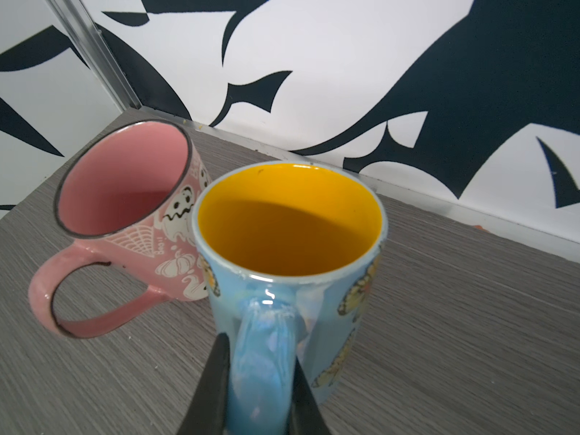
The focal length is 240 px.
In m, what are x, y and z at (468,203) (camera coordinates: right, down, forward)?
(0.173, -0.012, 0.256)

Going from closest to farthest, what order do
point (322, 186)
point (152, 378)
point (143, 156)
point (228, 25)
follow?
point (322, 186)
point (143, 156)
point (152, 378)
point (228, 25)

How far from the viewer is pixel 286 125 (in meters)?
0.30

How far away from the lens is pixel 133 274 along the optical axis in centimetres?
14.0

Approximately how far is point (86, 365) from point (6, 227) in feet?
0.79

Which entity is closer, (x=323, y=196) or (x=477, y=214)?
(x=323, y=196)

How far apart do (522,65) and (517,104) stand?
0.03m

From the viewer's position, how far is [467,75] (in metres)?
0.19

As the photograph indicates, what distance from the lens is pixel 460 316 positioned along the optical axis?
0.19m

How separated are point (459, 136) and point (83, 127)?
21.07 inches

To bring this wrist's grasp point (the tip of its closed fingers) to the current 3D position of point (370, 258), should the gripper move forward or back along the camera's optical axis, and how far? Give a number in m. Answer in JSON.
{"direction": "back", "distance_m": 0.020}

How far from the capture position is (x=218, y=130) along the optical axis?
366 millimetres

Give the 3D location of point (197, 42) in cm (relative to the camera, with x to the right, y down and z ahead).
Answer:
(-11.2, -19.4, 28.2)

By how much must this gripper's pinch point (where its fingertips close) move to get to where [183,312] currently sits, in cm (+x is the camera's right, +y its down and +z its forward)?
(-8.5, 2.6, 11.1)

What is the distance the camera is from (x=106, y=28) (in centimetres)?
34.5

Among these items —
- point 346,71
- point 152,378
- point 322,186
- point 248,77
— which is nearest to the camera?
point 322,186

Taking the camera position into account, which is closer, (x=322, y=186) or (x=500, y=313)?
(x=322, y=186)

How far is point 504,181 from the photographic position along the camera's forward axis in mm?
226

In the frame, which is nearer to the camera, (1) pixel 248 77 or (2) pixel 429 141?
(2) pixel 429 141

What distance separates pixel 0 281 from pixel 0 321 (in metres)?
0.05

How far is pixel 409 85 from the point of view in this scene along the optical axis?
20.9 centimetres

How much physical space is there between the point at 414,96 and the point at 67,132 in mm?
503

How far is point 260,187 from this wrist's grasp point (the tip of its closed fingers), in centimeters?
6.7

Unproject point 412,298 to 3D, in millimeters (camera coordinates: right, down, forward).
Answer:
(94, 59, 198)

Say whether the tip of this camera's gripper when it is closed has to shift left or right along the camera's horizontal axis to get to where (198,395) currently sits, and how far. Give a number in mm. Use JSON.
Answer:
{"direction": "left", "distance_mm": 17}

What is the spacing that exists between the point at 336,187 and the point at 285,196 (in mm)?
24

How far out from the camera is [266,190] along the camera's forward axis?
0.11 metres
